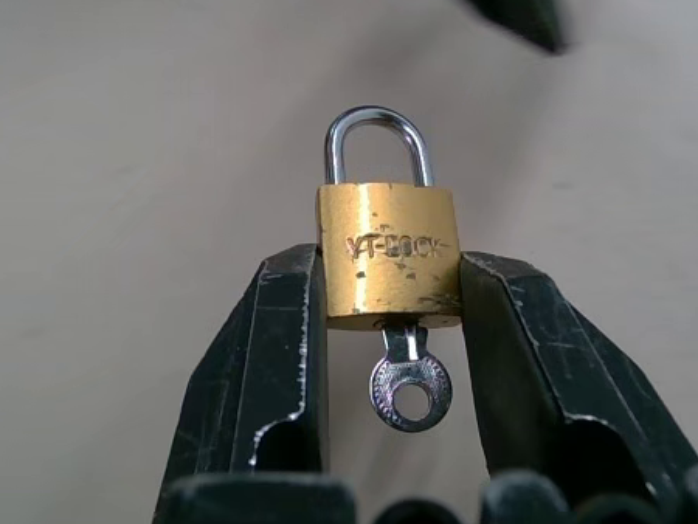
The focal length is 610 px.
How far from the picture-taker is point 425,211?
105 millimetres

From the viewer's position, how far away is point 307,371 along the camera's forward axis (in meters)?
0.07

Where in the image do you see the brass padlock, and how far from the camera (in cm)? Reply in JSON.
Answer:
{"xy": [390, 255], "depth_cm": 10.1}

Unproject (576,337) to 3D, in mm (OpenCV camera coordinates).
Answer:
(27, 9, 72)

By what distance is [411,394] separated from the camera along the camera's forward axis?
0.10 meters

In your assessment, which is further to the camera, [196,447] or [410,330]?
[410,330]

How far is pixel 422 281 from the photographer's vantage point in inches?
3.91

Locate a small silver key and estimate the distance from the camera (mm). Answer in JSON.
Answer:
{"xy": [411, 393], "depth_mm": 95}

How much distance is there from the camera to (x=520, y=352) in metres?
0.07

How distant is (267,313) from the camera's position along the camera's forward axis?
7.4 centimetres

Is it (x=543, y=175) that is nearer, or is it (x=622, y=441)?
(x=622, y=441)

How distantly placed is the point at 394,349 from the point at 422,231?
0.067ft

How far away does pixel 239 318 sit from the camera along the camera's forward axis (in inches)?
3.01

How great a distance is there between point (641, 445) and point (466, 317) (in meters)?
0.04

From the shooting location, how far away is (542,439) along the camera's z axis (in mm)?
66

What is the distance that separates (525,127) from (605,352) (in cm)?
11.1

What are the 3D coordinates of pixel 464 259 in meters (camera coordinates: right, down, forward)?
(0.019, 0.000, 0.102)

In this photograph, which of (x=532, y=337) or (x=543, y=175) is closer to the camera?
(x=532, y=337)
